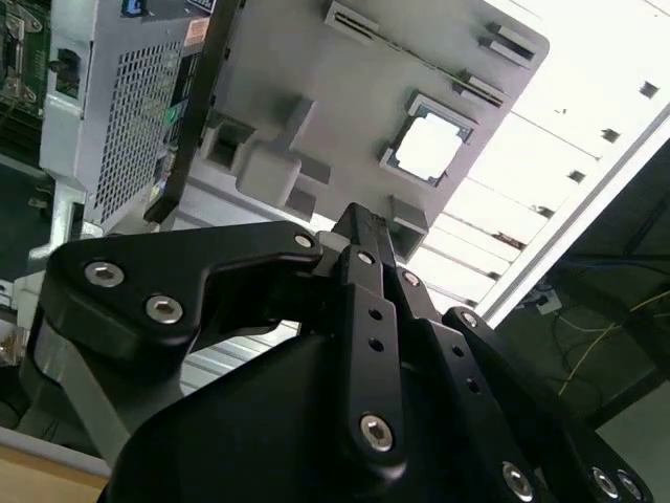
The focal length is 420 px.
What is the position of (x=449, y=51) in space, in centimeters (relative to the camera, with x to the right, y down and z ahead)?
(8.7, -14.8, 30.9)

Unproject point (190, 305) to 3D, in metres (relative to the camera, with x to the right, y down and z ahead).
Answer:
(-0.026, 0.010, 0.074)

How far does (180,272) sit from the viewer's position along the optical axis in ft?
0.263

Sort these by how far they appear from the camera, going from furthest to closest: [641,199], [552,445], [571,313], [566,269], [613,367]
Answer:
1. [613,367]
2. [571,313]
3. [566,269]
4. [641,199]
5. [552,445]

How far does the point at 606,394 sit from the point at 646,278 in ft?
1.977

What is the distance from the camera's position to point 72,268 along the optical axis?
0.069 metres

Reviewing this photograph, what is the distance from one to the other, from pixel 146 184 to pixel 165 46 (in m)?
0.110

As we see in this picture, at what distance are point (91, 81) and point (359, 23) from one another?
0.184 m

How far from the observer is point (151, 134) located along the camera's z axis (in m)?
0.282

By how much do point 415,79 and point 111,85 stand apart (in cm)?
21.6

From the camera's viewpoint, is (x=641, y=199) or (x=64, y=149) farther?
(x=641, y=199)

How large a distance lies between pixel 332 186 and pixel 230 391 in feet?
1.033

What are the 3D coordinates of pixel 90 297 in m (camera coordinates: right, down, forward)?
(-0.039, 0.008, 0.066)

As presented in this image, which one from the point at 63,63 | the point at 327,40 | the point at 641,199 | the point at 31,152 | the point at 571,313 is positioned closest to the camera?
the point at 63,63

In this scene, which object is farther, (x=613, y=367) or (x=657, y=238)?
(x=613, y=367)

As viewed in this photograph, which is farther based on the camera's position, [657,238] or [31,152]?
[657,238]

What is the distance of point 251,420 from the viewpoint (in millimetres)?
64

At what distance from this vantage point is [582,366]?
5.222 feet

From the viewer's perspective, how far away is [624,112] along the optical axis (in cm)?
33.2

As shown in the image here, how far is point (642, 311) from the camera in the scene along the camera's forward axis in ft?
4.631

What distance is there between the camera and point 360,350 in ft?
0.255

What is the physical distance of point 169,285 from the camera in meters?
0.076

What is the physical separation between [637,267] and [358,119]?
4.506 ft
